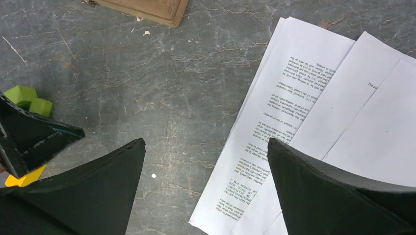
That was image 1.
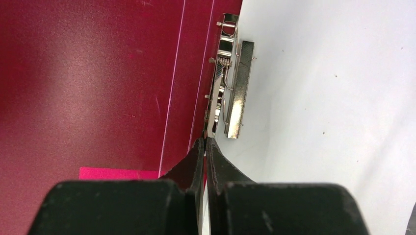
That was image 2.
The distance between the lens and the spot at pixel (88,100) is 12.5 cm.
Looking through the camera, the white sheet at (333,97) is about 16.1 cm away.
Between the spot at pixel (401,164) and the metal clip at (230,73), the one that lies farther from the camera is the spot at pixel (401,164).
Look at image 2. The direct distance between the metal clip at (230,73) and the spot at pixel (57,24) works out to 10.1 cm.
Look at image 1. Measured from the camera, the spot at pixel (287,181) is 11.3 cm away.
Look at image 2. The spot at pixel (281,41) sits 14.0 cm from the camera.
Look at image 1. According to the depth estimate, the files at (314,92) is 25.8 cm from the camera.
